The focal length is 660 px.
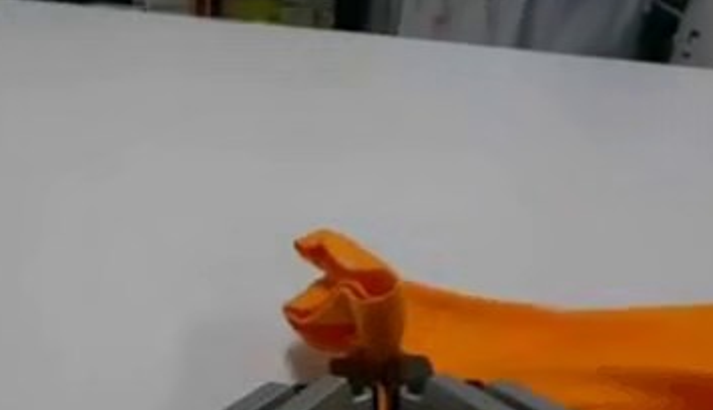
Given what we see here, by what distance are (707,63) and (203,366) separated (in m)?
2.218

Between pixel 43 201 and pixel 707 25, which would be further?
pixel 707 25

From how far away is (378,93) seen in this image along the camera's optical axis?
0.504 metres

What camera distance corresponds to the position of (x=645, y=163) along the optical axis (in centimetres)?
44.5

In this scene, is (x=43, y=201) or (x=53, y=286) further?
(x=43, y=201)

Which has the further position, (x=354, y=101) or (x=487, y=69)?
(x=487, y=69)

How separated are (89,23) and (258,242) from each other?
14.40 inches

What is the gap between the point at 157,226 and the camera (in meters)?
0.313

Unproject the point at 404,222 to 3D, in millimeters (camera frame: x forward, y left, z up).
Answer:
(343, -25, -9)

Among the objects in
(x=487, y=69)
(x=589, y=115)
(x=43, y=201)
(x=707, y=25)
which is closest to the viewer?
(x=43, y=201)

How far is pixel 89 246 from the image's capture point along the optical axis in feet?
0.963

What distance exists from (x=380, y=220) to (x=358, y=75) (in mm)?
225

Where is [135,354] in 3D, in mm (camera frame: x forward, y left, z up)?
(238, 81, -54)

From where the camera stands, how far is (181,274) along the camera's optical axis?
28.3cm

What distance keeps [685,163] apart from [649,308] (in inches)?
8.12

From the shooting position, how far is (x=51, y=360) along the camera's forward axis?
23.2 centimetres

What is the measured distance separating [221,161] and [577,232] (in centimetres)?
20.1

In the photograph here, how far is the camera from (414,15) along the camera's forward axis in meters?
1.599

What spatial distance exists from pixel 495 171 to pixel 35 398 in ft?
0.936

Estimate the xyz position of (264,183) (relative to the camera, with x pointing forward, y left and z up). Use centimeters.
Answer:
(36.1, 5.1, 1.1)

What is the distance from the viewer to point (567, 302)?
0.978ft

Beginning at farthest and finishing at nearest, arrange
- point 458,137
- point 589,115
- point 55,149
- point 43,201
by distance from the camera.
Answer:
1. point 589,115
2. point 458,137
3. point 55,149
4. point 43,201

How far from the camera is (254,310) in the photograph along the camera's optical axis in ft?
0.877
